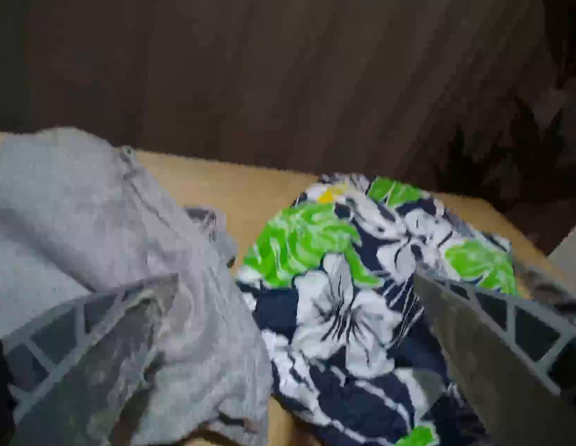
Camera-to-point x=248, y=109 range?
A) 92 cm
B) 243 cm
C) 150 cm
A) 92 cm
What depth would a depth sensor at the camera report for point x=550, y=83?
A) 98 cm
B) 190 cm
A) 98 cm
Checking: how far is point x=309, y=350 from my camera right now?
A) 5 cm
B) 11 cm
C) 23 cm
C) 23 cm
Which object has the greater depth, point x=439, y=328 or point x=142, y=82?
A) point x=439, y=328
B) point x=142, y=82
B) point x=142, y=82
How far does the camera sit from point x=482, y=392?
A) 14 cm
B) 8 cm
B) 8 cm
